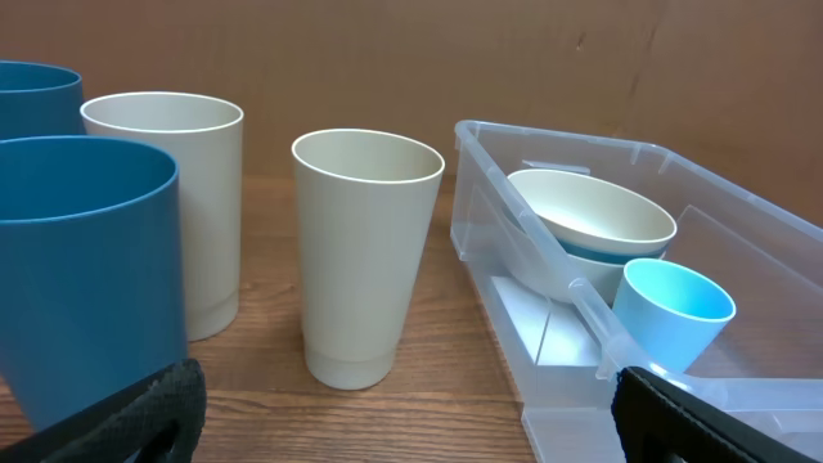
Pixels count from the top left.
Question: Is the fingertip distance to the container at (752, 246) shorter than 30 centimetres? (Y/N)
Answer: N

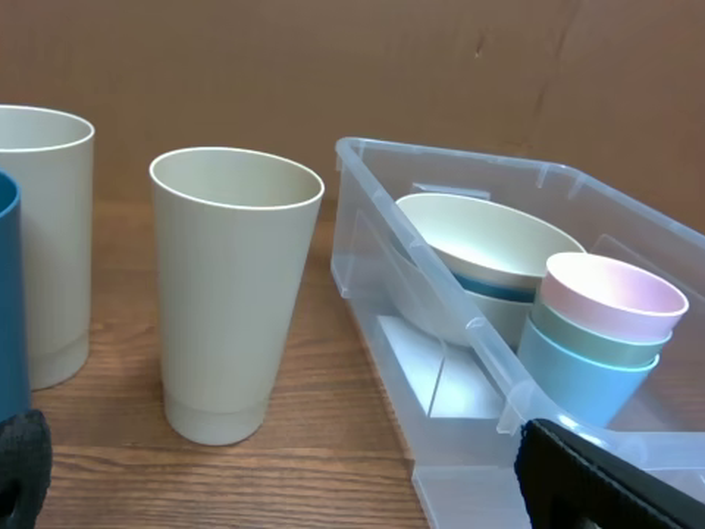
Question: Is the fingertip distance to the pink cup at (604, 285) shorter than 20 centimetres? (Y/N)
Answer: N

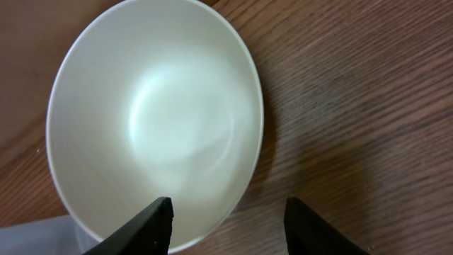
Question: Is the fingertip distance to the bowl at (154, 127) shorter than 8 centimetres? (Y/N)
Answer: N

